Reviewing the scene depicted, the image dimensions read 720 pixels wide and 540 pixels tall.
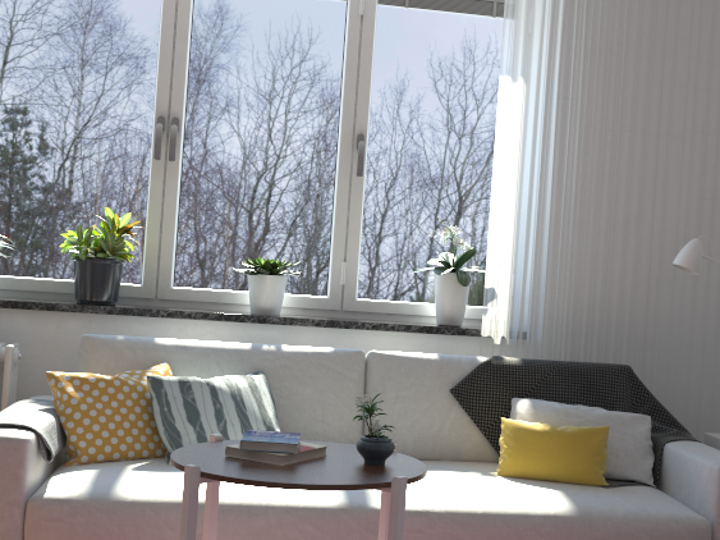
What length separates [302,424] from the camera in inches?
163

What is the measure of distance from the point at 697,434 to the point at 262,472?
2626 mm

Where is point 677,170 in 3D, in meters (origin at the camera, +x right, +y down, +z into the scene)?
(1.31, -0.41, 4.61)

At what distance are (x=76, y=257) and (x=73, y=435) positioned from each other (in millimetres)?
967

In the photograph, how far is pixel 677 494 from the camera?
3844 mm

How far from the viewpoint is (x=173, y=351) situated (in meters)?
4.16

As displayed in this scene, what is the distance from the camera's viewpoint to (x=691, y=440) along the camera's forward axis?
4064 mm

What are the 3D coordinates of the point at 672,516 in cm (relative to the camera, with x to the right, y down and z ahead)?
(99, 78, 355)

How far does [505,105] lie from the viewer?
4.56 m

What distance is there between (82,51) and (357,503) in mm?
2314

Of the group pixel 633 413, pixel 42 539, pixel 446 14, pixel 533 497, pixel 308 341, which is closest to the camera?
pixel 42 539

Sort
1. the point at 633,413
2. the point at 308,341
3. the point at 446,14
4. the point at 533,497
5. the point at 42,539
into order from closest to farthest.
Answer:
1. the point at 42,539
2. the point at 533,497
3. the point at 633,413
4. the point at 308,341
5. the point at 446,14

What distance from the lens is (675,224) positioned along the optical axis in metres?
4.60

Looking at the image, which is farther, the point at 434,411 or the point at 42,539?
the point at 434,411

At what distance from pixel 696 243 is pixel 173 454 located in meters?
2.29

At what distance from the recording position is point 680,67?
15.1 ft

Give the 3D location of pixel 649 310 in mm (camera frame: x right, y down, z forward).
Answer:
(1196, 167, 4626)

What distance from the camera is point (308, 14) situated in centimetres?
479

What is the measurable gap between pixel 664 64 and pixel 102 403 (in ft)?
8.47

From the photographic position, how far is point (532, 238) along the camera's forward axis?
14.9 ft

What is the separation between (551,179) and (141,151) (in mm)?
1688

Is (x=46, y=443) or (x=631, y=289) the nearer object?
(x=46, y=443)
